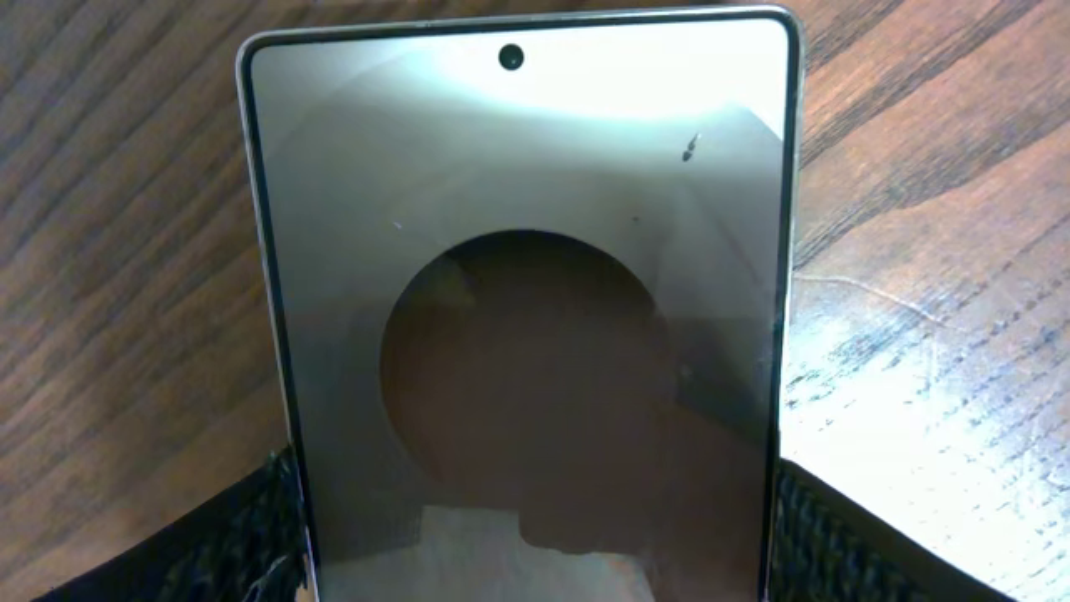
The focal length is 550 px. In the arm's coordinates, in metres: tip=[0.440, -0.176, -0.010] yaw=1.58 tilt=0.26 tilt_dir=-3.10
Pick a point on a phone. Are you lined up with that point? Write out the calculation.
Phone: pixel (527, 336)
Going straight down, the gripper lands at: (533, 494)
Error right in the image ≈ -0.001 m
Error up in the image ≈ 0.032 m
Image right, in the arm's axes = (cos(yaw), sin(yaw)) = (cos(1.58), sin(1.58)) = (-0.009, 1.000)
Image up, in the arm's axes = (-sin(yaw), cos(yaw)) = (-1.000, -0.009)
Move = error right × image right + error up × image up = -0.001 × (-0.009, 1.000) + 0.032 × (-1.000, -0.009) = (-0.032, -0.001) m
Goal = tip + move = (0.440, -0.176) + (-0.032, -0.001) = (0.408, -0.177) m
Distance to move = √((-0.032)² + (-0.001)²) = 0.032 m
Lined up (within 0.02 m)? 0.032 ≥ 0.02, so no
